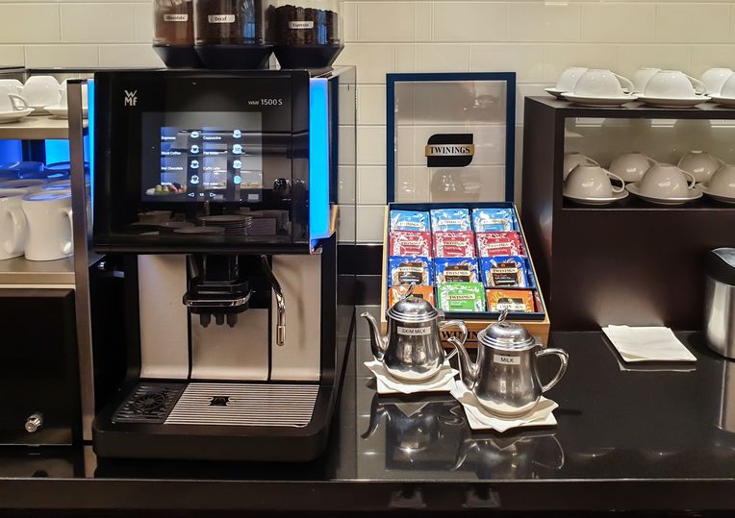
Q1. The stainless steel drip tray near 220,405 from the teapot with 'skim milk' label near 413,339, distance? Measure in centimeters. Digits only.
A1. 32.2

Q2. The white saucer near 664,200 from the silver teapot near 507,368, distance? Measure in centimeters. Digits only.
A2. 55.8

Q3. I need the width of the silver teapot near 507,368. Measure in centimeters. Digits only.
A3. 15.7

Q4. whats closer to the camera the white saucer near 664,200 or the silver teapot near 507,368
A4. silver teapot

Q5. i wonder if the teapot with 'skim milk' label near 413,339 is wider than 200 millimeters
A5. no

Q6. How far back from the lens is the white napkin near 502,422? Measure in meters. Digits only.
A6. 1.863

